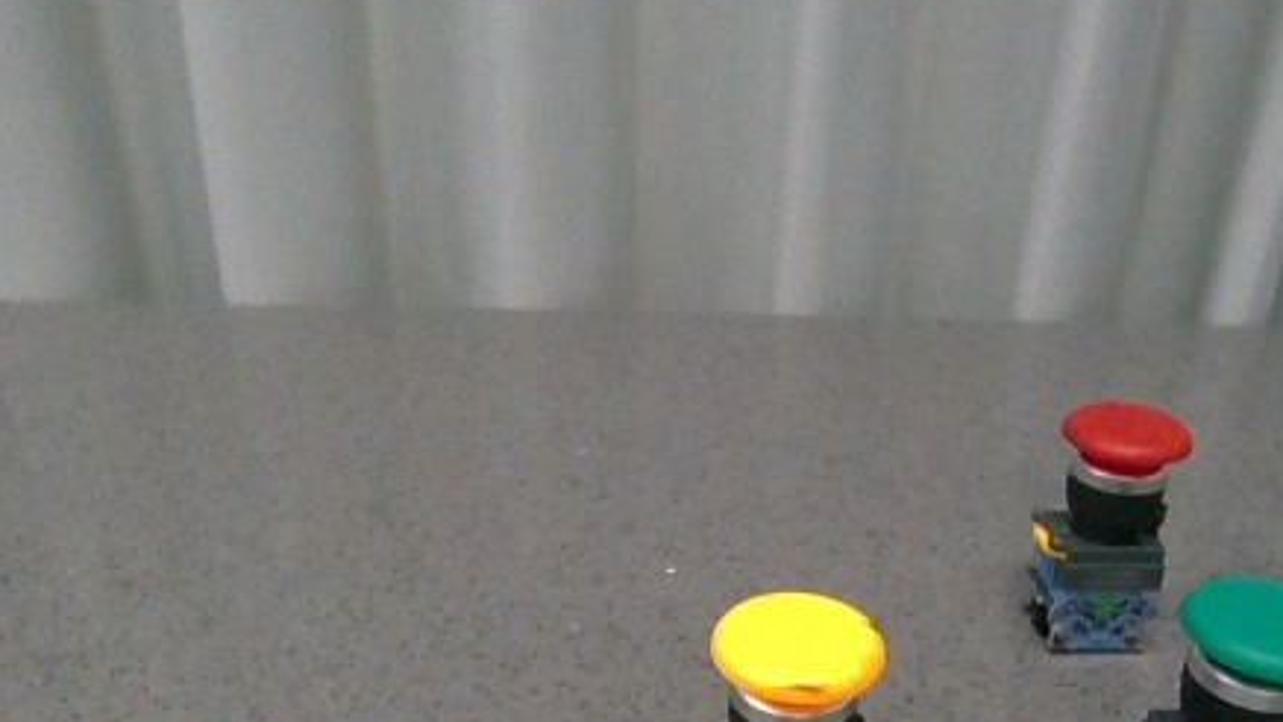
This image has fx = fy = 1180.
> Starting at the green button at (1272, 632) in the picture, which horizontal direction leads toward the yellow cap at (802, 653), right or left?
left
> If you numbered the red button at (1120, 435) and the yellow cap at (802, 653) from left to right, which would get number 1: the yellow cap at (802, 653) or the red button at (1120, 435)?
the yellow cap
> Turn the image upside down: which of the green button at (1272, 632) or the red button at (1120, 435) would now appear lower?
the red button
